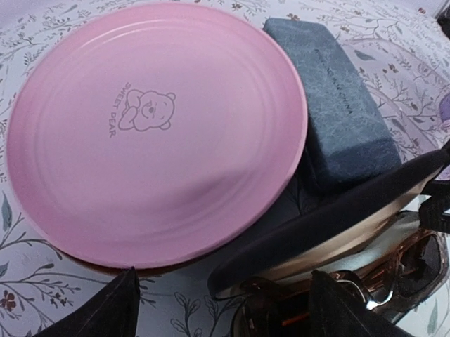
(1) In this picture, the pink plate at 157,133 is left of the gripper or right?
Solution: left
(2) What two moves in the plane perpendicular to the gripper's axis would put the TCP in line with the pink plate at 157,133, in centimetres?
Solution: left 4.2; up 4.2
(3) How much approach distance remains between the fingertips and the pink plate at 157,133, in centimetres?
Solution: 7.7
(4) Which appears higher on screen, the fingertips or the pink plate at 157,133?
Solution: the pink plate at 157,133
